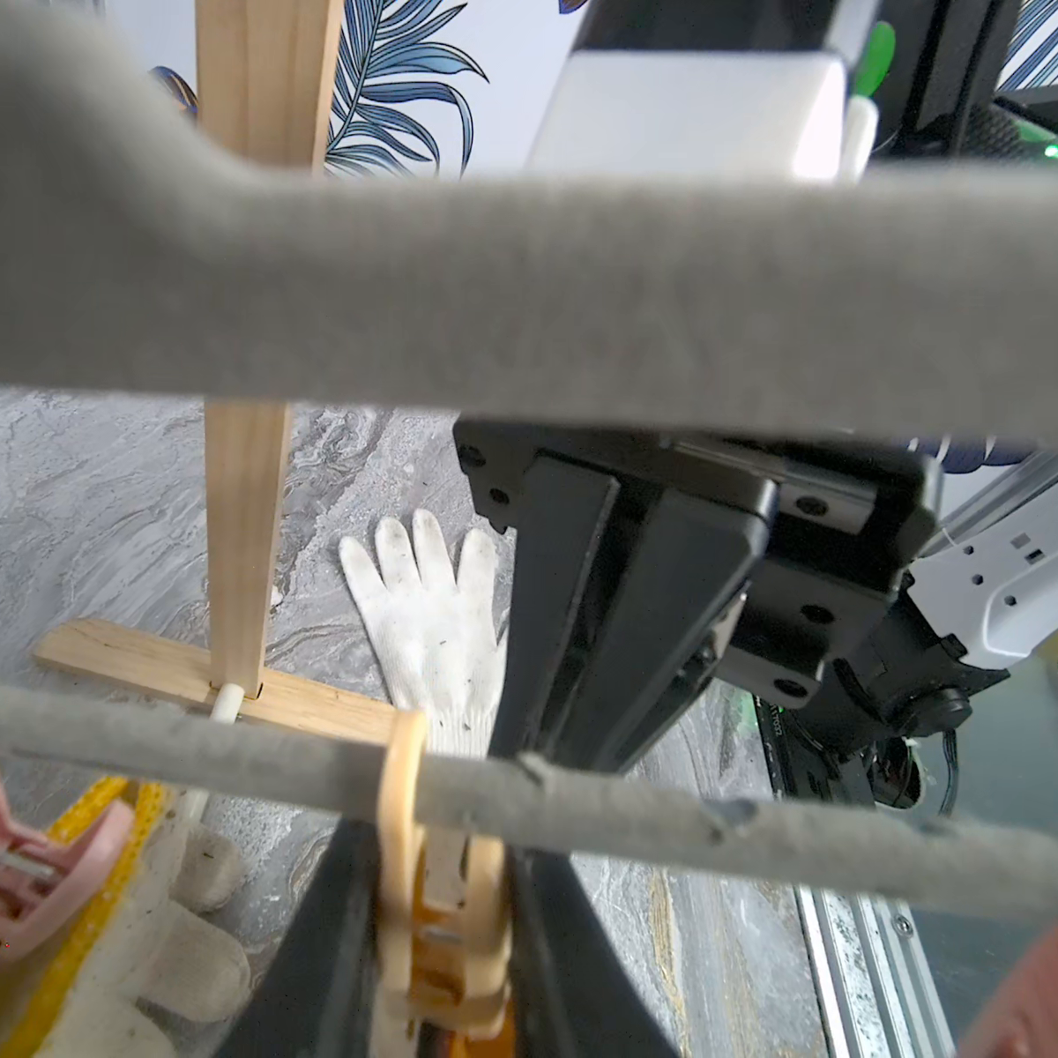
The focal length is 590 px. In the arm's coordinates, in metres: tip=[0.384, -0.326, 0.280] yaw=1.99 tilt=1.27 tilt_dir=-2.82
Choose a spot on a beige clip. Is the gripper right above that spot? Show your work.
Beige clip: at (403, 823)
Spot straight below the gripper: (449, 834)
Offset right in the picture ≈ -0.012 m
Offset up in the picture ≈ -0.005 m
Picture right, in the arm's axes = (cos(yaw), sin(yaw)) = (cos(1.99), sin(1.99)) = (-0.407, 0.913)
Picture up, in the arm's axes = (-sin(yaw), cos(yaw)) = (-0.913, -0.407)
Move = offset right · picture right + offset up · picture up = -0.012 · (-0.407, 0.913) + (-0.005) · (-0.913, -0.407) = (0.009, -0.009) m
New position = tip + move = (0.384, -0.326) + (0.009, -0.009) = (0.393, -0.335) m
Distance to move = √(0.009² + (-0.009)²) = 0.013 m
Lined up (within 0.02 m)? 0.013 < 0.02, so yes
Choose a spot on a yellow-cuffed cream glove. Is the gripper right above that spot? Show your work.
Yellow-cuffed cream glove: at (154, 951)
Spot straight below the gripper: (449, 834)
Offset right in the picture ≈ -0.066 m
Offset up in the picture ≈ 0.025 m, after correcting for the viewing angle (in raw pixels, the point is below the landing spot)
Picture right, in the arm's axes = (cos(yaw), sin(yaw)) = (cos(1.99), sin(1.99)) = (-0.407, 0.913)
Picture up, in the arm's axes = (-sin(yaw), cos(yaw)) = (-0.913, -0.407)
Move = offset right · picture right + offset up · picture up = -0.066 · (-0.407, 0.913) + 0.025 · (-0.913, -0.407) = (0.004, -0.070) m
New position = tip + move = (0.384, -0.326) + (0.004, -0.070) = (0.388, -0.396) m
Distance to move = √(0.004² + (-0.070)²) = 0.070 m
Lined up (within 0.02 m)? 0.070 ≥ 0.02, so no
